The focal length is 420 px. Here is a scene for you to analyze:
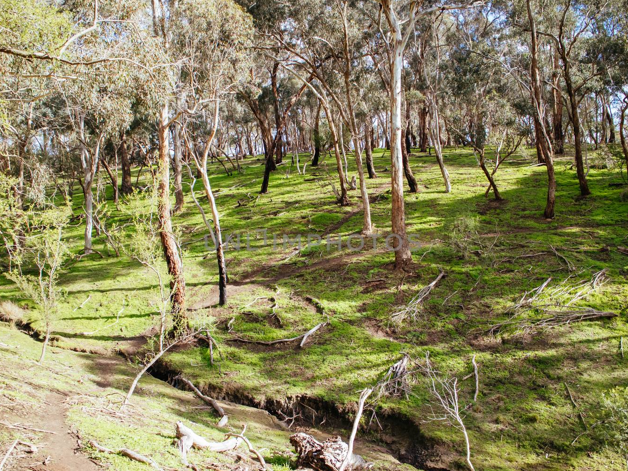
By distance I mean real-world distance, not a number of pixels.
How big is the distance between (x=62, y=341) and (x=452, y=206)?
1705 centimetres

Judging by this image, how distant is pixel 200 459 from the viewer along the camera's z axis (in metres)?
6.46

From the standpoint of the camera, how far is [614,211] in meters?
17.5

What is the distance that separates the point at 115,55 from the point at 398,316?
10037 mm

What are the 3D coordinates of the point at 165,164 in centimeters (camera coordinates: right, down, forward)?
(-471, -226, 1341)

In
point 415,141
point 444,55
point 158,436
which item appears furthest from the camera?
point 415,141

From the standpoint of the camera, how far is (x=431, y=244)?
16906 millimetres

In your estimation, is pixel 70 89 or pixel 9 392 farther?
pixel 70 89

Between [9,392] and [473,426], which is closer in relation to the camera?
[9,392]

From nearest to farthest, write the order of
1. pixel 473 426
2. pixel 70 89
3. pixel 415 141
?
pixel 473 426
pixel 70 89
pixel 415 141

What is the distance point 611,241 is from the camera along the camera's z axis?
49.0ft

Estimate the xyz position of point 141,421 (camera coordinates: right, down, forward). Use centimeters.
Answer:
(-318, 343, 776)

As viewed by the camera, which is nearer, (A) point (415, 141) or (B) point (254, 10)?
(B) point (254, 10)

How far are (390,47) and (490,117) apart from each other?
7079 millimetres

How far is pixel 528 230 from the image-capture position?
55.3 ft

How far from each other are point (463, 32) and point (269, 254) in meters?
22.7

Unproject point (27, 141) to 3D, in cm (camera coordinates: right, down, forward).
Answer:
(-1198, -394, 1768)

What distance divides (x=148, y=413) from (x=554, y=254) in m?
13.3

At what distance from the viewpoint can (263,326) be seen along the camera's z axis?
13.5 m

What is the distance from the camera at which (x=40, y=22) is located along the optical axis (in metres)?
6.67

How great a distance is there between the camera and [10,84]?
449 inches

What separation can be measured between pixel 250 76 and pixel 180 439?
1908 cm

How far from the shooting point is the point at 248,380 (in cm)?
1113
